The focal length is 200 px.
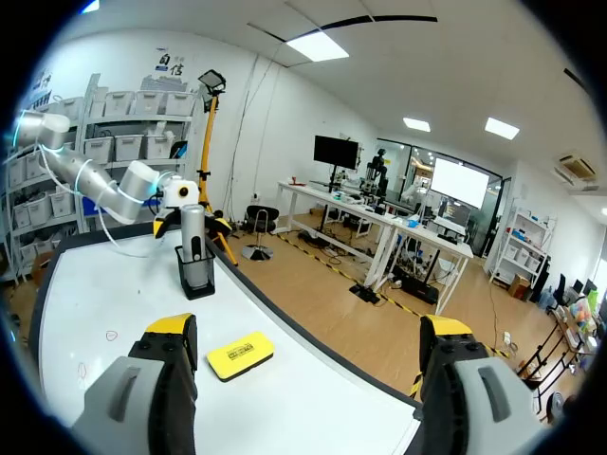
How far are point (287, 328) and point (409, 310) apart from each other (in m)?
1.749

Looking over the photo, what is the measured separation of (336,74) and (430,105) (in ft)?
5.827

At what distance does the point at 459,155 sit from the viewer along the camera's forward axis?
3991mm

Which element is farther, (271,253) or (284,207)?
(284,207)

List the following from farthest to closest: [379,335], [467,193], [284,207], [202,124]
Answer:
[284,207] → [202,124] → [467,193] → [379,335]

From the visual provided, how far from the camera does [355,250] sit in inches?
97.24

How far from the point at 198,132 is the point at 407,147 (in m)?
5.261

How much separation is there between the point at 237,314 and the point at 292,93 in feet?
11.340

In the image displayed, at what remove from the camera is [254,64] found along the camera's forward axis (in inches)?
81.01

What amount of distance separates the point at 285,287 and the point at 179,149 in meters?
1.692

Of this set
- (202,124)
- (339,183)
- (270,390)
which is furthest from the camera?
(339,183)

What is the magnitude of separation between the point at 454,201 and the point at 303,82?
3.034m

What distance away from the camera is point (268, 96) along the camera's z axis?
97.88 inches

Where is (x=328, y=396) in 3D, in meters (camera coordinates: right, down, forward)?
(0.031, 0.255, 0.231)

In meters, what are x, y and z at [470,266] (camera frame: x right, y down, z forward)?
(3.404, 0.727, 3.129)

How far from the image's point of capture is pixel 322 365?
0.292 metres

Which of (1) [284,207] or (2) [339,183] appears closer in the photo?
(2) [339,183]

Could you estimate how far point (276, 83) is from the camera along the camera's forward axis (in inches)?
97.25

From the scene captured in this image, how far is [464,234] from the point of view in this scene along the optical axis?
1463 millimetres

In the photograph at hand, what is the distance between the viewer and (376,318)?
4.964ft

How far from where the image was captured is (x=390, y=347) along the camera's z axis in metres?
1.213

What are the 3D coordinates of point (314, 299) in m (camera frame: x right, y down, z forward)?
(0.050, 0.581, 1.671)

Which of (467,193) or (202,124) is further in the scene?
(202,124)
